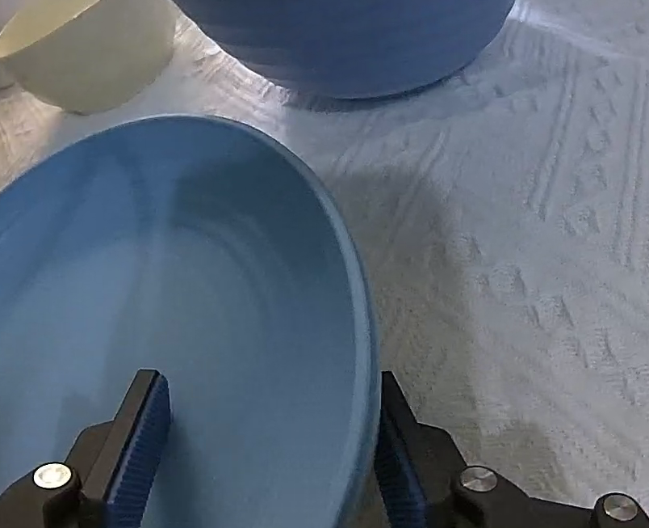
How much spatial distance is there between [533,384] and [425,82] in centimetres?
11.2

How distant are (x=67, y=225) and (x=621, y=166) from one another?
0.201m

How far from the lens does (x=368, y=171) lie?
175 millimetres

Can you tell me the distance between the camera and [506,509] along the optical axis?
0.071 meters

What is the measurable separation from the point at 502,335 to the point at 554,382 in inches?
0.79

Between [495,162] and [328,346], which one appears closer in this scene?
[328,346]

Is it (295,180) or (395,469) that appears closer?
(395,469)

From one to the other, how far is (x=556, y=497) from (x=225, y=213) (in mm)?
121

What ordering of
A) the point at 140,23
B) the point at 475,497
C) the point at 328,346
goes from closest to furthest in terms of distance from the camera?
the point at 475,497 < the point at 328,346 < the point at 140,23

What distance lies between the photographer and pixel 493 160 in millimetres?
162

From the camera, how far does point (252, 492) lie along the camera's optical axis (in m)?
0.104

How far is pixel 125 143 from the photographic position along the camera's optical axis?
16.3 cm

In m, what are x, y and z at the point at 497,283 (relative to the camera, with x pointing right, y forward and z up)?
(0.050, 0.138, -0.006)

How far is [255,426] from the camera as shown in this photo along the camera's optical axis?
0.373 feet

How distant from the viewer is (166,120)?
15.4 cm

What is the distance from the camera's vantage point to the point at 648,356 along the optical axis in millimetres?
112

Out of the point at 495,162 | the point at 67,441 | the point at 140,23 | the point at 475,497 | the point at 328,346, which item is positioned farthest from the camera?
the point at 140,23

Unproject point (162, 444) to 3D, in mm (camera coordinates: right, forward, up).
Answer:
(-39, 112, -45)

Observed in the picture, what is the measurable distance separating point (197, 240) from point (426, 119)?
0.097 m

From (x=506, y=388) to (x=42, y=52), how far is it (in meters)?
0.248

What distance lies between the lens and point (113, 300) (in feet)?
0.502

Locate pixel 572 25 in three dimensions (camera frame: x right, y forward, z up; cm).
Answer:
(11.7, 18.9, 10.6)
